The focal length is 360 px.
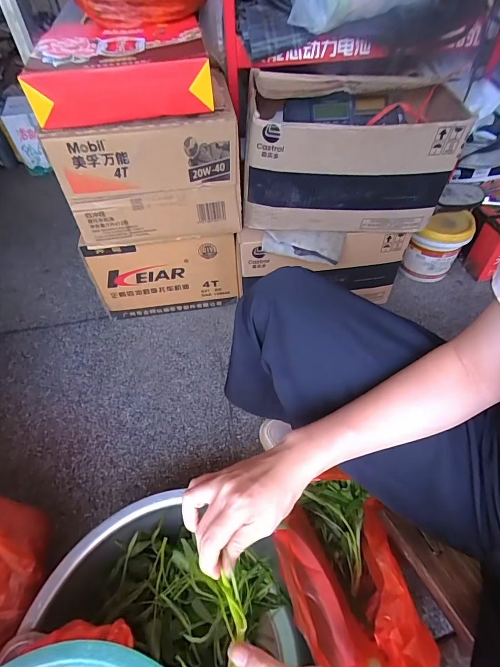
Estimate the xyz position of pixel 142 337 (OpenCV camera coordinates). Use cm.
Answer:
(-28.6, 1.2, 96.9)

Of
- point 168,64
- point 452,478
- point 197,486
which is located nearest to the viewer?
point 197,486

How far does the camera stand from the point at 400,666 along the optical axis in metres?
0.389

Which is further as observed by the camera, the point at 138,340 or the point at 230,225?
the point at 138,340

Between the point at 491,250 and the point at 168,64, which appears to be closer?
the point at 168,64

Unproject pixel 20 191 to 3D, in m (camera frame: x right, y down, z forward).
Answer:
(-0.889, -0.553, 1.411)

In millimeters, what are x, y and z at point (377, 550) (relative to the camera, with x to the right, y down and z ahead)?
(171, 291, 488)

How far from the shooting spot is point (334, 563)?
571 millimetres

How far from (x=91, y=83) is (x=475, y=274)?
1.042 metres

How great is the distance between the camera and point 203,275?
937mm

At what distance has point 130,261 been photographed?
2.850 ft

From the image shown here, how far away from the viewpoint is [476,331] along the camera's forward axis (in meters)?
0.357

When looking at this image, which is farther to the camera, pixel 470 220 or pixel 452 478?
pixel 470 220

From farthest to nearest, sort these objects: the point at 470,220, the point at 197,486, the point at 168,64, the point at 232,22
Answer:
the point at 470,220 > the point at 232,22 > the point at 168,64 > the point at 197,486

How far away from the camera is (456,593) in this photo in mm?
434

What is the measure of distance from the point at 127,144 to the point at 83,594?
2.430 ft

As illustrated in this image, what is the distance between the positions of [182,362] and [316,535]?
0.487 metres

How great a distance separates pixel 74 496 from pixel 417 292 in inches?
38.61

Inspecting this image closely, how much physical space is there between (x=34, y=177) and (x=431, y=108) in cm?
150.9

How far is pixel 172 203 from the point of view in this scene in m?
0.749

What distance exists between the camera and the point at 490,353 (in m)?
0.347

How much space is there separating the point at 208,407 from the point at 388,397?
0.516 meters

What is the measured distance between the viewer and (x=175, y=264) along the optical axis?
2.932ft
